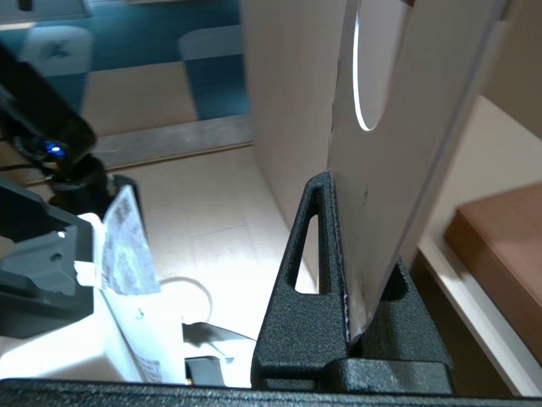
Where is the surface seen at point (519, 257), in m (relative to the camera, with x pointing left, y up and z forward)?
(-0.382, -0.083, 0.529)

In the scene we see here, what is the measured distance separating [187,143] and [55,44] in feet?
5.623

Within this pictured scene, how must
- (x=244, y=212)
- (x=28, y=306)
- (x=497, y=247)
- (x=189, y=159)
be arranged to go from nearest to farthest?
(x=28, y=306), (x=497, y=247), (x=244, y=212), (x=189, y=159)

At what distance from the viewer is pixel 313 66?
0.713 m

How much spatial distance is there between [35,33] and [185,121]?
1.899m

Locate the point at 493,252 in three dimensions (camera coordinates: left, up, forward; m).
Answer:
(-0.353, -0.078, 0.550)

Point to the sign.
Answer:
[388,169]

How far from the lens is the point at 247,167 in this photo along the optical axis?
4.973 feet

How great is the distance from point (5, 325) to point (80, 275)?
5.0 cm

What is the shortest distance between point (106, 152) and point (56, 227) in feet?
5.026

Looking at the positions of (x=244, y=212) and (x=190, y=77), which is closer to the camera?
(x=244, y=212)

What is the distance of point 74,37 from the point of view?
2723mm

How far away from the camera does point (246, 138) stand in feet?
5.413

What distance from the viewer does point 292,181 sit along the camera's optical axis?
3.532ft

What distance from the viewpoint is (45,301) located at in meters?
0.238

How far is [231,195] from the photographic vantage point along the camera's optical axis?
142.0 cm

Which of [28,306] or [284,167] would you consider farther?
[284,167]

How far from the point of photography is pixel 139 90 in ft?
6.873
